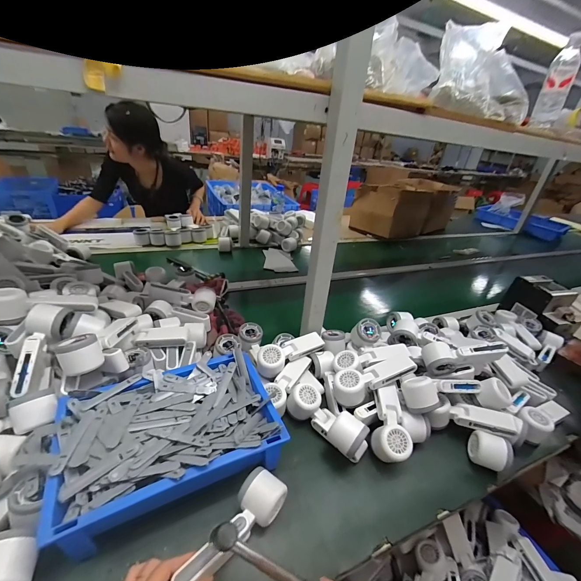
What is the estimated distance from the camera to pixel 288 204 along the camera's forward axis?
189.2 centimetres

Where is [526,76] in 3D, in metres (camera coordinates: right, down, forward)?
(0.682, -0.615, 0.852)

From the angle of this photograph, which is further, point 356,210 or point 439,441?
point 356,210

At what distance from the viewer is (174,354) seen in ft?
1.994

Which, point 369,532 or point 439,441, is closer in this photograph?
point 369,532

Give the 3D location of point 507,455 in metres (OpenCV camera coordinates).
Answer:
(0.382, 0.292, 0.494)

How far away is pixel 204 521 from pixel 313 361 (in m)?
0.338

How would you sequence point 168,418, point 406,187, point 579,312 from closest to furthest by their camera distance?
point 168,418, point 579,312, point 406,187

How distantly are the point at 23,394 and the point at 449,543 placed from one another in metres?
0.886

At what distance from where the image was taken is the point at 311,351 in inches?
25.48

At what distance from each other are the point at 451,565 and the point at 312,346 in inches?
21.48

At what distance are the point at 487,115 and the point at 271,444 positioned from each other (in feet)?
2.641

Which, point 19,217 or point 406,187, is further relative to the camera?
point 406,187

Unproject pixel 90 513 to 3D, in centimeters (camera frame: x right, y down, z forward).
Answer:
(-23.6, 26.5, 34.4)

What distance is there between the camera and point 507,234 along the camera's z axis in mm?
2319

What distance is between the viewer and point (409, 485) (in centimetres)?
47.3

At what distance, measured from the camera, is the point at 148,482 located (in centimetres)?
37.7

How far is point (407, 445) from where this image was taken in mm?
479

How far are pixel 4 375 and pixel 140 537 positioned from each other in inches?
14.04

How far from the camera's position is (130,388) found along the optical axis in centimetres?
49.8

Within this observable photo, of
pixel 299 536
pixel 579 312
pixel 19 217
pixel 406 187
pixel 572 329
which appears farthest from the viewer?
pixel 406 187

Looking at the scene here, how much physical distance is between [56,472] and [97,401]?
0.109 m

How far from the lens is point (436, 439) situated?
542 mm
